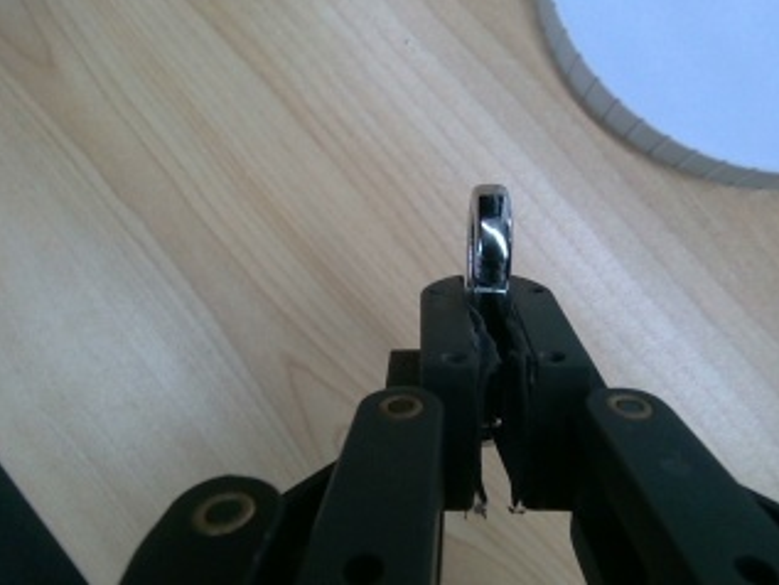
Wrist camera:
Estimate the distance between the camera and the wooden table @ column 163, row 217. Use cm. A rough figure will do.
19 cm
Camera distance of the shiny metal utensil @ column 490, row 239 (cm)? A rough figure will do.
10 cm
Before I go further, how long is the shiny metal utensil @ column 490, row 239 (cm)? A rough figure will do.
2 cm
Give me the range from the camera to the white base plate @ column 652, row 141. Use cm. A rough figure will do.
18 cm
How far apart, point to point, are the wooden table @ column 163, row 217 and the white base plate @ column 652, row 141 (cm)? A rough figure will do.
17 cm
